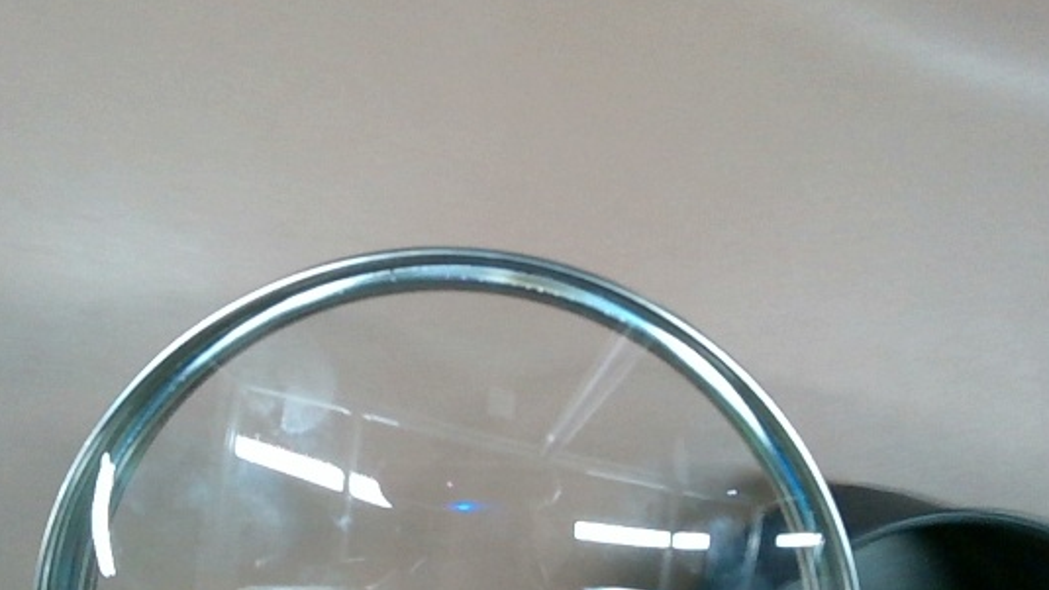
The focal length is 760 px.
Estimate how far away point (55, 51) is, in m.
0.34
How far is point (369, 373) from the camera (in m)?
0.30
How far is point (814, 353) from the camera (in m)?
0.34
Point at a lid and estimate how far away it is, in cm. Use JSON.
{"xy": [222, 489], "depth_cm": 27.4}
